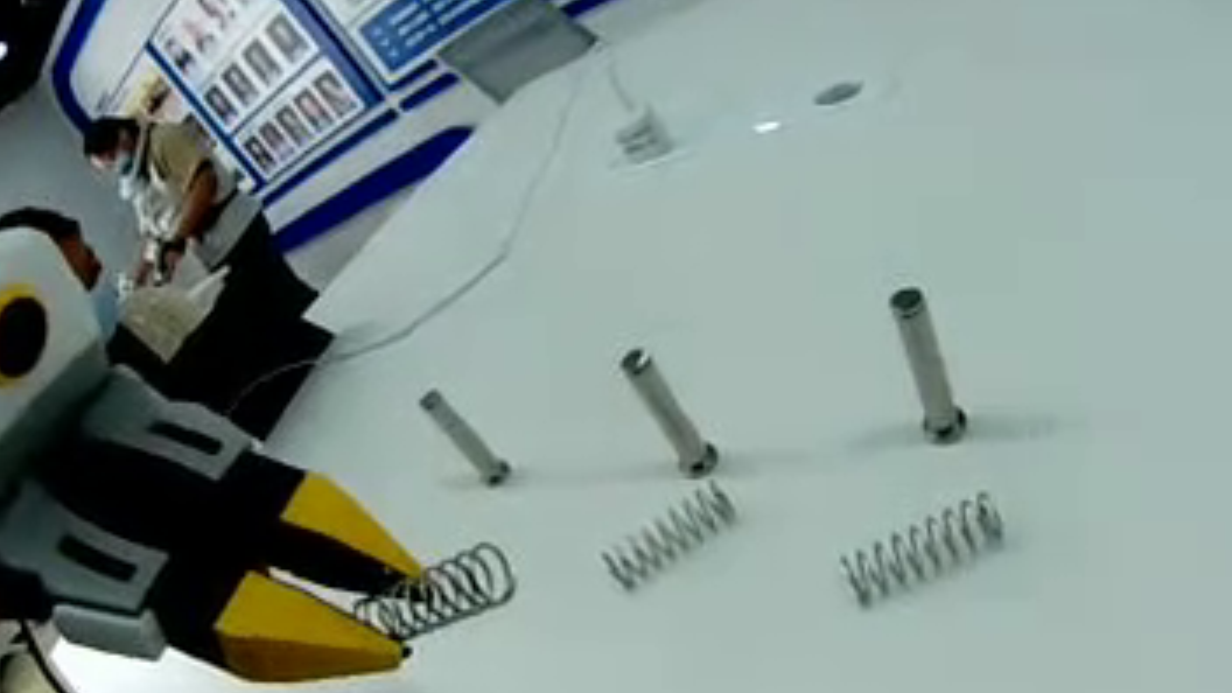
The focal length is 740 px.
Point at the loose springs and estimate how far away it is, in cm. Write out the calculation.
Location: (673, 533)
Endpoints: (612, 578), (727, 498)
Size in the image = sqrt((727 - 612)**2 + (578 - 498)**2) = 140 px
Actual size ~ 5.3 cm
Distance = focal length * actual size / size in the image = 740 * 5.3 / 140 = 28.0 cm
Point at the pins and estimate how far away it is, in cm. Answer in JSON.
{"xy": [467, 435], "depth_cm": 36.4}
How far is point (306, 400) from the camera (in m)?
0.665
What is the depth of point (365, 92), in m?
2.835
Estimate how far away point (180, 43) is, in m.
2.976
